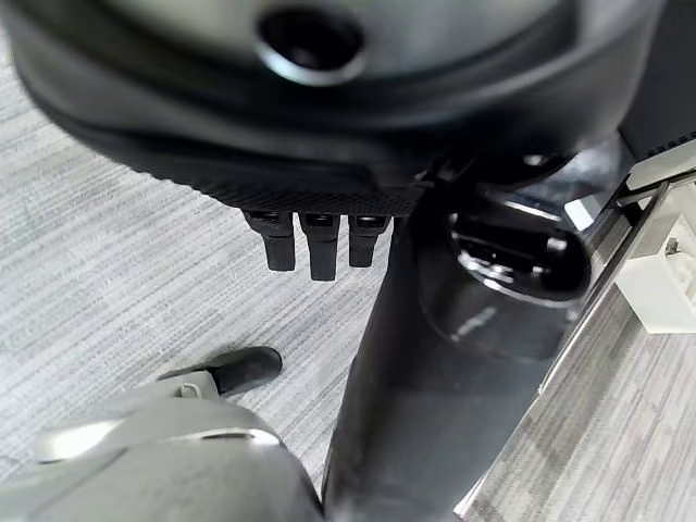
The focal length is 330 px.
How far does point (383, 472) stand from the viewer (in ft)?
0.283

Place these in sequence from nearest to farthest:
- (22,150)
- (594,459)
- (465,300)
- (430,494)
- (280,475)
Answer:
(465,300) → (430,494) → (280,475) → (22,150) → (594,459)

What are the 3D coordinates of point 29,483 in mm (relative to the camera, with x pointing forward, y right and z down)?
(110, -115, 72)

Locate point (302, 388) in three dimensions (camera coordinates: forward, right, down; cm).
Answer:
(62.8, -11.5, 21.9)

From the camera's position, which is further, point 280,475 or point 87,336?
point 87,336

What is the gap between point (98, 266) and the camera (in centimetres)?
53.4

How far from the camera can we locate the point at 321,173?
2.54 inches

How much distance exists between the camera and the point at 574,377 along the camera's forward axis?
0.863 m

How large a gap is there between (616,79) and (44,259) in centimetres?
70.6

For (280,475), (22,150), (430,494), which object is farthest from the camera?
(22,150)

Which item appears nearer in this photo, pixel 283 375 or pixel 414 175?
pixel 414 175

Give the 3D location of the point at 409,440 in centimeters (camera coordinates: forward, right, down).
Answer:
(7.8, 1.1, 4.0)

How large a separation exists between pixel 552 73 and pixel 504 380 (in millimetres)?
52

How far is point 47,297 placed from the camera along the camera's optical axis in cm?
50.6

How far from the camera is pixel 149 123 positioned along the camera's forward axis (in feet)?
0.171

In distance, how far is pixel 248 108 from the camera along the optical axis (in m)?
0.050

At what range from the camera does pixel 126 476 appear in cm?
11.7

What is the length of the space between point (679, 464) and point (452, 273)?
1434mm

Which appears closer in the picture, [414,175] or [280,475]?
[414,175]

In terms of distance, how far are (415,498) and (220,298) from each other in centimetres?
57.5

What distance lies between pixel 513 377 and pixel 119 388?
0.639 metres

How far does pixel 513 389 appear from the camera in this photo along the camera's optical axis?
6.5 cm

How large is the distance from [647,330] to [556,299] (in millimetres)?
1267
